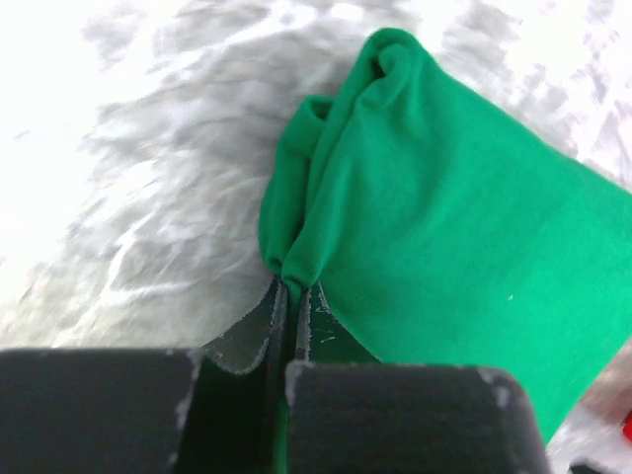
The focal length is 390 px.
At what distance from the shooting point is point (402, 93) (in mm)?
132

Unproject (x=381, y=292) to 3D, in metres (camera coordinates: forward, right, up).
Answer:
(0.162, 0.028, -0.022)

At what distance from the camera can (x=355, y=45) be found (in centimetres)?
12.6

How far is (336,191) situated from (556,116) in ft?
0.369

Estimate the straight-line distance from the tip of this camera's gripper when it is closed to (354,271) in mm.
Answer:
23

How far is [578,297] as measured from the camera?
0.207 meters

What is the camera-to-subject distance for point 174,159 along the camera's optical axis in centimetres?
12.0

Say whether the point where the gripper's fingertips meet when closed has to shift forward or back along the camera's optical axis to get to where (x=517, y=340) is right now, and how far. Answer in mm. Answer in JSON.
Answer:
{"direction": "forward", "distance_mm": 55}

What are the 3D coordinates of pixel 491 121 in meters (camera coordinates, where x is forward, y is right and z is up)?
(0.149, 0.069, 0.046)

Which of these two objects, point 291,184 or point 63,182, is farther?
point 291,184

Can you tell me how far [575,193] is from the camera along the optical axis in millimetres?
178

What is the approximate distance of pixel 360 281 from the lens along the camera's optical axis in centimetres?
15.7

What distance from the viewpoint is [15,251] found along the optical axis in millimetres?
115

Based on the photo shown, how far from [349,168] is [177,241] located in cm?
6.5

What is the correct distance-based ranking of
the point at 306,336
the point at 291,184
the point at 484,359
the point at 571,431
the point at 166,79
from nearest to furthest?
the point at 306,336
the point at 166,79
the point at 291,184
the point at 484,359
the point at 571,431

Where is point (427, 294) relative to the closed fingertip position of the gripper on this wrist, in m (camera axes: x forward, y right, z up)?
(0.022, 0.056, -0.007)

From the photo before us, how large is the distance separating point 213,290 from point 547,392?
0.707ft

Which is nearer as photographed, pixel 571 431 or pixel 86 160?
pixel 86 160

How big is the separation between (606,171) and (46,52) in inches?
9.61

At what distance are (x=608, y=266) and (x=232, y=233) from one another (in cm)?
19.8

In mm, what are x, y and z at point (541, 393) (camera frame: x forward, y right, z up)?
(233, 138, -94)

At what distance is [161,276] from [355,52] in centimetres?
10.1

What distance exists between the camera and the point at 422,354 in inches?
7.24

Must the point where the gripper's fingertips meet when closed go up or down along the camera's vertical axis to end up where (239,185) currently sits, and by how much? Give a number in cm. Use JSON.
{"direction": "up", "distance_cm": 3.6}

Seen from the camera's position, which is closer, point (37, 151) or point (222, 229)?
point (37, 151)

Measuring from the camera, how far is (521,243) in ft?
0.584

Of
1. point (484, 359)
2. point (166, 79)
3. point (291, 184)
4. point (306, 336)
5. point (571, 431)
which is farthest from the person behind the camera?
point (571, 431)
